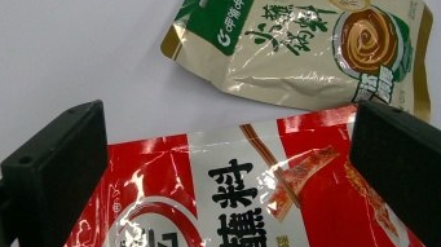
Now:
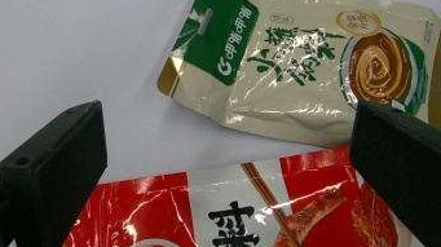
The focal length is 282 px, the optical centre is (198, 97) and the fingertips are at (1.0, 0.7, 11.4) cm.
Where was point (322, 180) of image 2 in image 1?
[317, 139]
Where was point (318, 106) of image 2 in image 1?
[313, 73]
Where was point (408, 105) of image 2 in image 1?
[394, 71]
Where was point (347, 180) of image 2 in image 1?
[340, 138]
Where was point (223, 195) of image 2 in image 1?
[222, 155]
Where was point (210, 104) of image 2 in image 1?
[210, 70]
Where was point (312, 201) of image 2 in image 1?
[307, 156]
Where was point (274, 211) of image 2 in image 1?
[272, 168]
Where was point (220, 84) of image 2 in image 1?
[220, 53]
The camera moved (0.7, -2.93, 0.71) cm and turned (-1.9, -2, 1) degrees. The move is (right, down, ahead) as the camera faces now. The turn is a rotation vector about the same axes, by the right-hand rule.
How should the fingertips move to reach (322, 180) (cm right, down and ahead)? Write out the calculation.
Match in image 1: (317, 139)
Lens distortion: small
Without the rotation = (317, 139) rotated by (1.9, 2, -1) degrees = (329, 128)
Parallax in y = 128 − 180 = -52 px
Pixels from centre = 128 − 97 = 31 px
Depth = (focal length × move down − pixels from centre × move ahead) ÷ parallax = (282 × (-2.93) − 31 × 0.71) ÷ (-52) = (-826.26 − 22.01) ÷ (-52) = -848.27 ÷ (-52) = 16.3 cm
Right of the camera ≈ 7.3 cm
Down from the camera ≈ 4.9 cm
From the fingertips = (right, down, depth) − fingertips = (7.3, 4.9, 16.3) − (1.0, 0.7, 11.4) = (6.3, 4.2, 4.9) cm
Would the fingertips close on that exact spot? no
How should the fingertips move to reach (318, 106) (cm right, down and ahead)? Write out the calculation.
Match in image 1: (313, 73)
Lens distortion: small
Without the rotation = (313, 73) rotated by (1.9, 2, -1) degrees = (325, 61)
Parallax in y = 61 − 106 = -45 px
Pixels from centre = 61 − 97 = -36 px
Depth = (focal length × move down − pixels from centre × move ahead) ÷ parallax = (282 × (-2.93) − (-36) × 0.71) ÷ (-45) = (-826.26 − (-25.56)) ÷ (-45) = -800.7 ÷ (-45) = 17.8 cm
Right of the camera = (x − centre x) × depth ÷ focal length = (318 − 198) × 17.8 ÷ 282 = 7.6 cm
Down from the camera = (y − centre y) × depth ÷ focal length = (106 − 97) × 17.8 ÷ 282 = 0.6 cm
From the fingertips = (right, down, depth) − fingertips = (7.6, 0.6, 17.8) − (1.0, 0.7, 11.4) = (6.6, -0.1, 6.4) cm
Would the fingertips close on that exact spot? no
